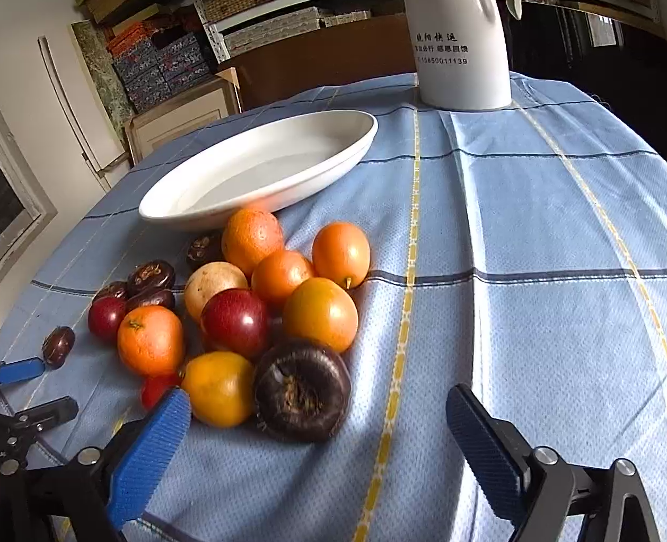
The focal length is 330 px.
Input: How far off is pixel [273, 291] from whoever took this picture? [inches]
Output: 6.9
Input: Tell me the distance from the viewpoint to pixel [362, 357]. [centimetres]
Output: 15.4
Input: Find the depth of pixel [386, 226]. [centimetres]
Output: 22.9
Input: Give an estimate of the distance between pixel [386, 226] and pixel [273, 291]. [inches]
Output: 3.9
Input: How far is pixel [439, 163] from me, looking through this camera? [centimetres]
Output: 28.0
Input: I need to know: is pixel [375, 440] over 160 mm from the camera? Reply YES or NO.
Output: NO.
